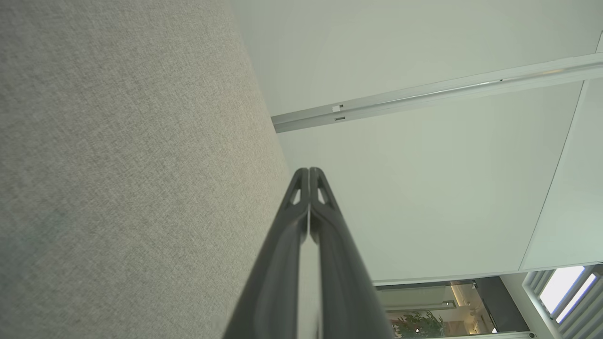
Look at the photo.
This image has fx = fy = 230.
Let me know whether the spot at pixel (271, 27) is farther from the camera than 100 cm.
No.
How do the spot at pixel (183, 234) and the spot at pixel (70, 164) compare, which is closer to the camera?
The spot at pixel (70, 164).
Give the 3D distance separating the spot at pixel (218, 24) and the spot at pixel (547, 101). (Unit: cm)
87.7 cm.
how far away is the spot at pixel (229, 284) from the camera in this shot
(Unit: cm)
23.7 cm.
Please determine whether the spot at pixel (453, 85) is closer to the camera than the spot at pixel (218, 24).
No.
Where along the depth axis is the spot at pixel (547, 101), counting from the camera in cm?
62.1 cm.
